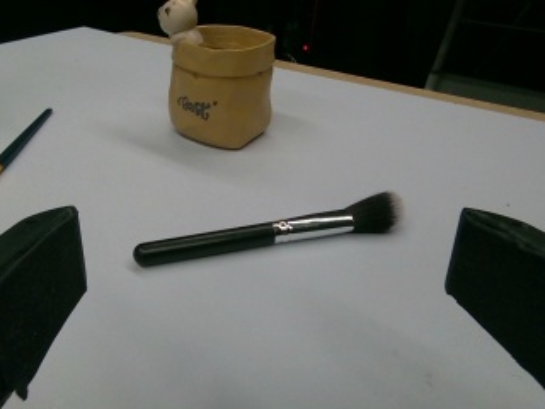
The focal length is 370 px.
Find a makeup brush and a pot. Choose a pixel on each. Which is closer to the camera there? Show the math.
Makeup brush: at (271, 230), depth ≈ 19.9 cm
Pot: at (220, 72), depth ≈ 25.6 cm
Compare the depths: 19.9 < 25.6
Closer to the camera: makeup brush
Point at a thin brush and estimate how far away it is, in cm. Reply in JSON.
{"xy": [5, 157], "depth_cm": 27.2}
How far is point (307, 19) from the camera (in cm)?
192.3
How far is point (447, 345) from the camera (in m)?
0.156
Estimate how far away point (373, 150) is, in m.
0.295
